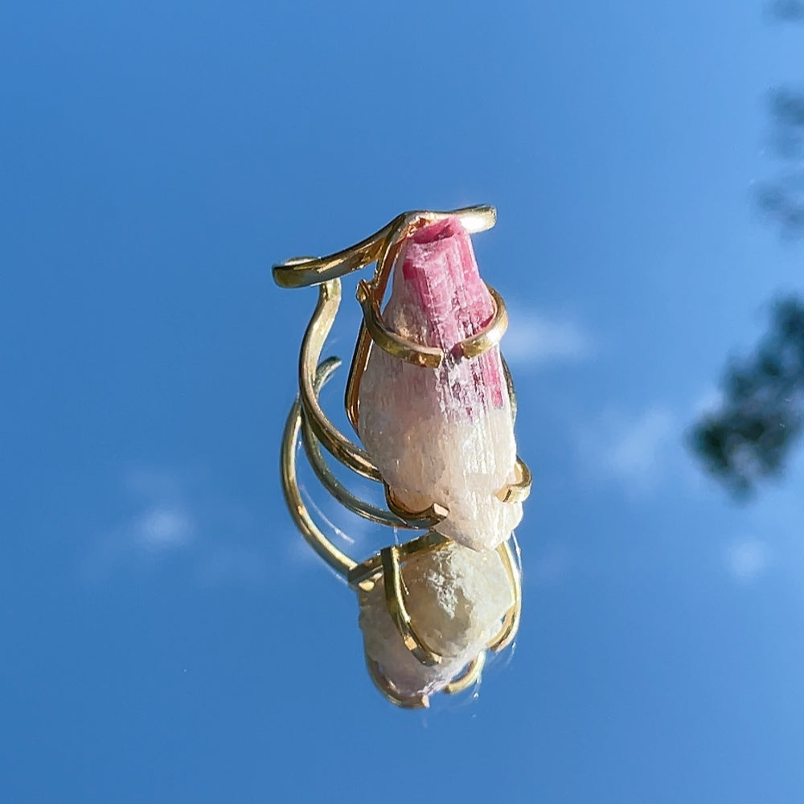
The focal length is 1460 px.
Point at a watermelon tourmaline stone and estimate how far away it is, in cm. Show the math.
Pixel: (442, 400)
Opposite edges: (423, 227), (459, 543)
Size in pixels = √((459 - 423)² + (543 - 227)²) = 318 px
True size ≈ 2.7 cm
Distance = focal length · true size / size in pixels = 1460 · 2.7 / 318 = 12.4 cm
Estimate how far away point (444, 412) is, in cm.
12.3
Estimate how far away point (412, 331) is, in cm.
12.3
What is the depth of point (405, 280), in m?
0.122
